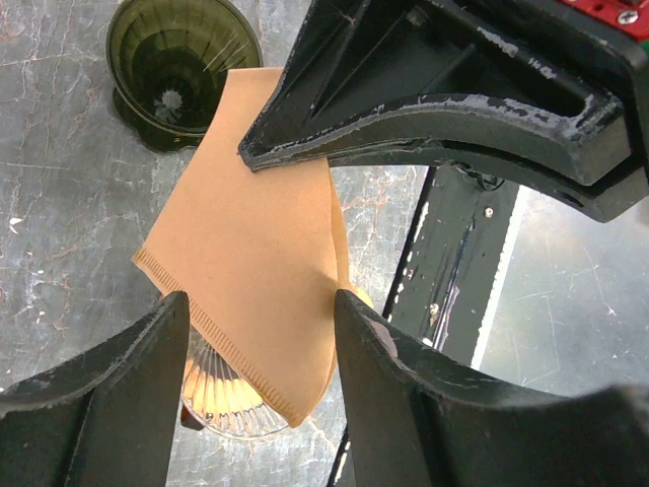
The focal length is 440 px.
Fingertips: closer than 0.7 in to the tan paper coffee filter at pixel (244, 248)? no
